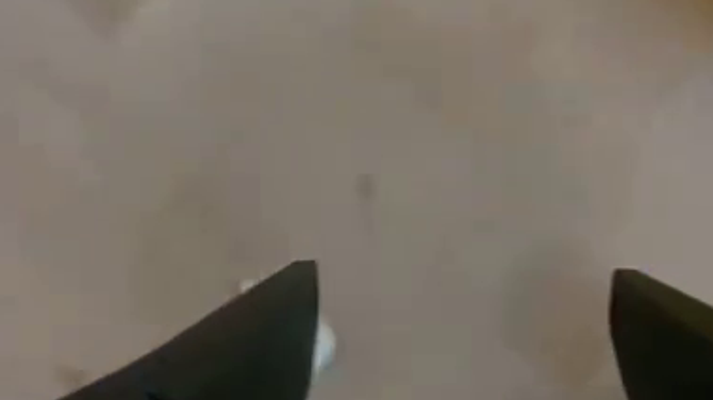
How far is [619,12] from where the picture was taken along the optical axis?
7.49 inches

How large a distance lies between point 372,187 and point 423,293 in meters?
0.045

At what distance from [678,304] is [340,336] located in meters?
0.157

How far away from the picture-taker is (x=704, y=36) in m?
0.193

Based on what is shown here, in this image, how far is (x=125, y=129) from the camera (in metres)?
0.201

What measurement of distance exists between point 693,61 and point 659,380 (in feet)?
0.487

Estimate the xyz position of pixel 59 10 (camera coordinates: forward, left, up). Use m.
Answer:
(0.188, 0.087, 0.056)

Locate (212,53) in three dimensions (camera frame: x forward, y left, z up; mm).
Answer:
(193, 44, 45)

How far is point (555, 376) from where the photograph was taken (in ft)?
0.788

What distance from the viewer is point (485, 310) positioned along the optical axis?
0.228 m

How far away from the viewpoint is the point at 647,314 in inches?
3.51

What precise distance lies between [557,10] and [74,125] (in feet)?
0.515

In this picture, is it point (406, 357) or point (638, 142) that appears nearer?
point (638, 142)

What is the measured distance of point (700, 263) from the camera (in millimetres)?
224

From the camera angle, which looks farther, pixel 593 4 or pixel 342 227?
pixel 342 227

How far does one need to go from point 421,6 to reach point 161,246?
0.387 ft

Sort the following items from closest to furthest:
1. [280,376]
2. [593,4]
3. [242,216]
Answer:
[280,376] → [593,4] → [242,216]

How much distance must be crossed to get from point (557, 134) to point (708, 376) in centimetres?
13.9

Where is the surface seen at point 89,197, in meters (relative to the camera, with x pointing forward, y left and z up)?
(0.209, 0.087, 0.001)

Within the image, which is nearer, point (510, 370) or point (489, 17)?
point (489, 17)

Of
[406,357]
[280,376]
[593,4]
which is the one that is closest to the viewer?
[280,376]

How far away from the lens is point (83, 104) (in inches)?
7.81

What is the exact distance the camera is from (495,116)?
0.202m
